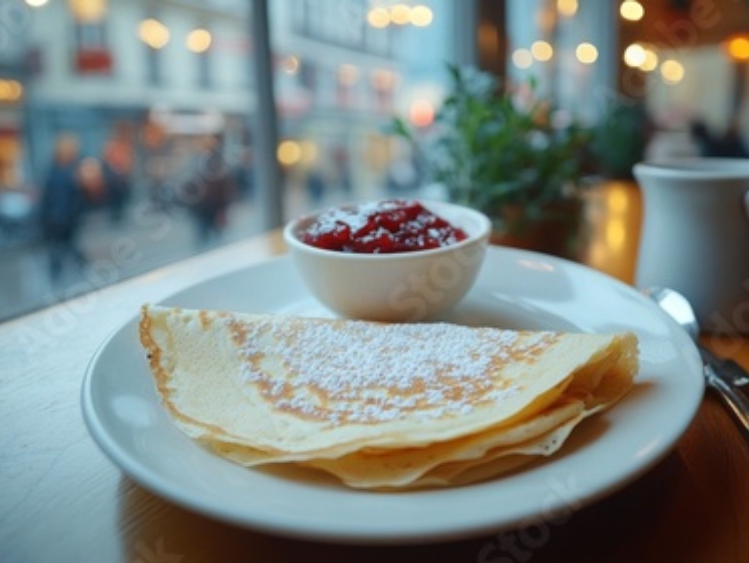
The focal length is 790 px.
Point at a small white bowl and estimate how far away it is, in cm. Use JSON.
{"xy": [394, 270], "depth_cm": 42.7}
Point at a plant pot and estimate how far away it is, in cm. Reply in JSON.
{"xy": [541, 228], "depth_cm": 64.9}
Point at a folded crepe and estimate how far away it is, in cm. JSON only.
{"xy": [380, 391], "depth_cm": 32.9}
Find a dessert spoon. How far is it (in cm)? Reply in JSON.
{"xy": [729, 393], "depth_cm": 37.0}
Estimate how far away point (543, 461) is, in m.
0.290
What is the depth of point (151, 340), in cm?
36.2
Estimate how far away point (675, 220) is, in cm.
47.0
